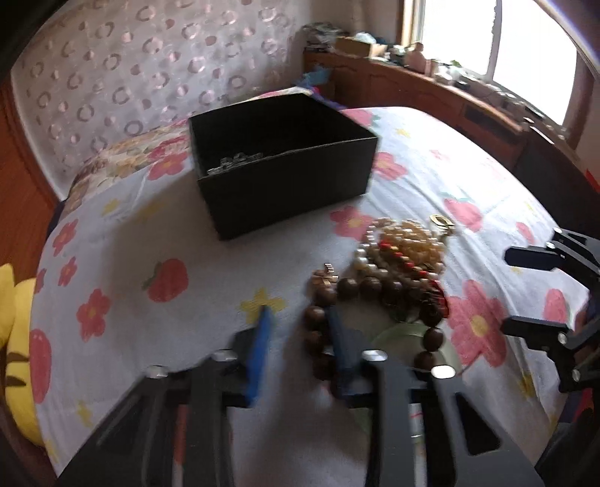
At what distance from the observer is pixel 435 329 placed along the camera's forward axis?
104 millimetres

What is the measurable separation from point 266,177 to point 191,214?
0.086m

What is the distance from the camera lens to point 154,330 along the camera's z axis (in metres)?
0.121

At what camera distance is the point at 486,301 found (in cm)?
12.9

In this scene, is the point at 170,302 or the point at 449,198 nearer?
the point at 170,302

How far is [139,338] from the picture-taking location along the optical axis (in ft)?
0.384

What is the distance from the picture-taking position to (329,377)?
0.102m

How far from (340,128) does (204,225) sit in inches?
5.56

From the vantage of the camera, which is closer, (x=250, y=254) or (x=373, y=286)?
(x=373, y=286)

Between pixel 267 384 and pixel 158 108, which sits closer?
pixel 267 384

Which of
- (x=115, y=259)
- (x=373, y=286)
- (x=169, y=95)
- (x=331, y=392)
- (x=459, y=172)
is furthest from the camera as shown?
(x=169, y=95)

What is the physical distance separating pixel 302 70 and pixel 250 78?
1.691ft

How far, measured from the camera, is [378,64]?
3.508 feet

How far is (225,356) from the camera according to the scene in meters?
0.077

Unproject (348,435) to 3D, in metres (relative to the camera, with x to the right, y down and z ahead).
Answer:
(0.025, 0.093, 0.090)

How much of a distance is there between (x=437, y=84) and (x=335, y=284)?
55.91 inches

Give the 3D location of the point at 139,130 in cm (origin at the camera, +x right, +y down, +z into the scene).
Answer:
(-128.5, -99.9, 131.4)

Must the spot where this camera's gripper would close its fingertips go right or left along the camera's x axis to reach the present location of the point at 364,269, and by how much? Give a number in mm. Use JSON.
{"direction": "right", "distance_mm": 40}

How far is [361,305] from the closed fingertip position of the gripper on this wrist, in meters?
0.037

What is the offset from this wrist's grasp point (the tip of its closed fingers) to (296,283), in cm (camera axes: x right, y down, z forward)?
(-0.2, -1.7, 1.2)

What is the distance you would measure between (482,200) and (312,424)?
26.8 cm

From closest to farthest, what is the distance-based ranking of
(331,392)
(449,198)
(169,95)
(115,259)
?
1. (331,392)
2. (115,259)
3. (449,198)
4. (169,95)

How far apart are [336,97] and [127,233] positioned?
1.935m

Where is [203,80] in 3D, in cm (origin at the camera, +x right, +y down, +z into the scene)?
(-76.7, -138.8, 133.0)

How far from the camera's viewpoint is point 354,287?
13.2 centimetres

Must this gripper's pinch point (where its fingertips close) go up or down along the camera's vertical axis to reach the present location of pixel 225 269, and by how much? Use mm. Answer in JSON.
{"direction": "up", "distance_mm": 25}

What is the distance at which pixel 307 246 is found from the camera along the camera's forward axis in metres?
0.158
